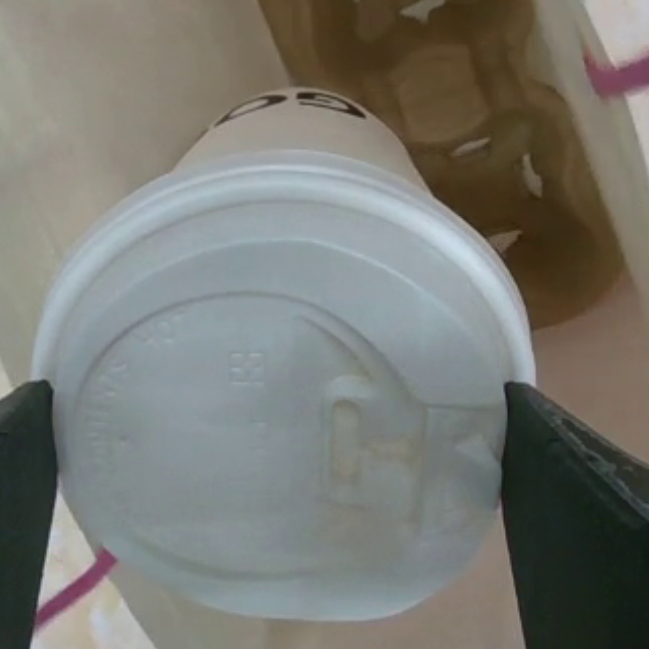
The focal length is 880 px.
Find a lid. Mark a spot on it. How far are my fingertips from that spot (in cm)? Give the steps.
Where the fingertips would meet: at (282, 398), depth ≈ 14.9 cm
Lid: at (284, 340), depth ≈ 13.1 cm
Forward = object depth - fingertip depth = 13.1 - 14.9 = -1.8 cm
Right of the fingertips ≈ 0.1 cm
Down from the fingertips ≈ -1.1 cm
Total distance = √(forward² + right² + down²) = √((-1.8)² + 0.1² + (-1.1)²) = 2.1 cm
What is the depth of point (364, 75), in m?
0.38
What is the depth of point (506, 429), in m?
0.14
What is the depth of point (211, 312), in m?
0.13
